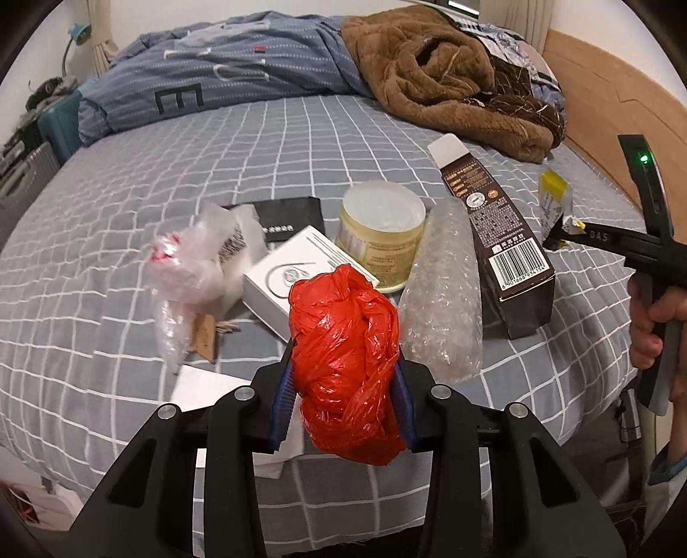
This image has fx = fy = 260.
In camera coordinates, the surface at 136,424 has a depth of 5 inches.
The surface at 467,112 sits 18 inches from the camera.
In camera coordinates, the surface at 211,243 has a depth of 7 inches.
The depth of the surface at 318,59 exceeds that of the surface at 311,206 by 10 inches.
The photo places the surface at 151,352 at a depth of 7 inches.
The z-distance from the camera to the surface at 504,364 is 7 inches.
